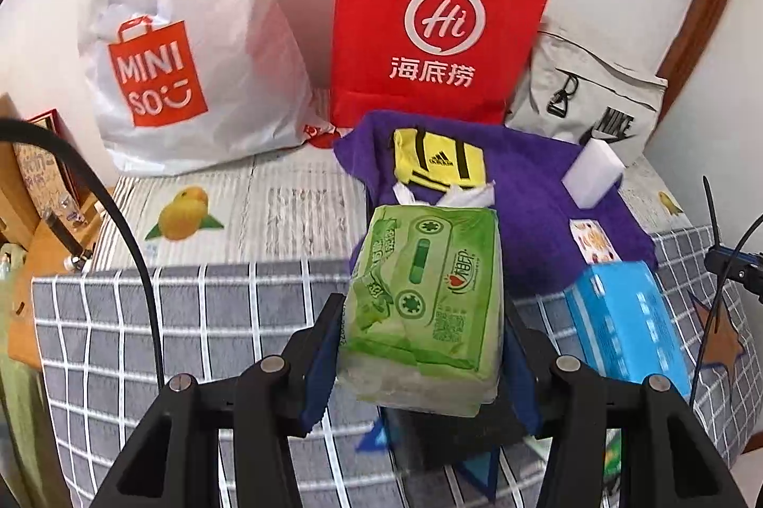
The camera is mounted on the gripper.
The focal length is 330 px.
To grasp the green tissue pack, the gripper must open about 2 inches.
The actual distance between the purple towel located at (543, 260) and the white plastic bag located at (195, 71) is close to 13 inches.
